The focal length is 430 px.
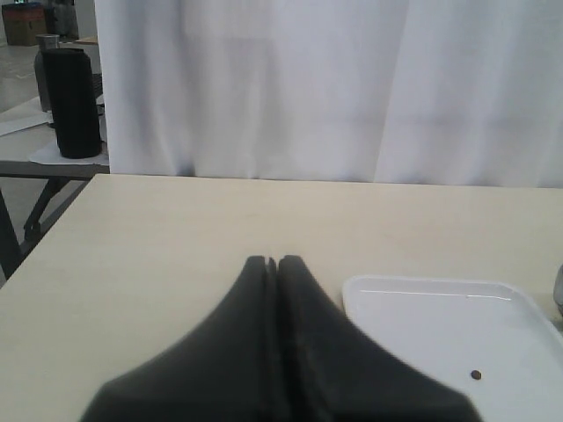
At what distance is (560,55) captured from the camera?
61.3 cm

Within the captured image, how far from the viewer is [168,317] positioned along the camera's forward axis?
39.0 centimetres

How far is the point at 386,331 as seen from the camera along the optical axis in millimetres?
388

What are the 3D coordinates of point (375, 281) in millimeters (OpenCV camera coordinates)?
(96, 91, 437)

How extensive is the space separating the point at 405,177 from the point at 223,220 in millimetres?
304

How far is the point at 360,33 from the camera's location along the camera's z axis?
1.891 ft

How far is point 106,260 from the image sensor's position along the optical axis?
0.46 meters

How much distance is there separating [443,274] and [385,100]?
266mm

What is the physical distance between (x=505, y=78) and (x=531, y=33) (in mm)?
64

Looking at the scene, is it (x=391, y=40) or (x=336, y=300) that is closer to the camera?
(x=336, y=300)

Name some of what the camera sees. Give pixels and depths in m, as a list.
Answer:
- table (176, 229): 0.524 m

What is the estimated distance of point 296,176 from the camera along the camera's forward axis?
2.197 feet

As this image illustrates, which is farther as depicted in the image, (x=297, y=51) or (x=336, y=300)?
(x=297, y=51)

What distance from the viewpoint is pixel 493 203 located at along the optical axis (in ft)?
2.11

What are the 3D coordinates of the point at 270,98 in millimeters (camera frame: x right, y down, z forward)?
(-13, -130, 609)

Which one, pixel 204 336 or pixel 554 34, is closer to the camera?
pixel 204 336

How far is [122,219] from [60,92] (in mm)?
249

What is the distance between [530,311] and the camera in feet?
1.37
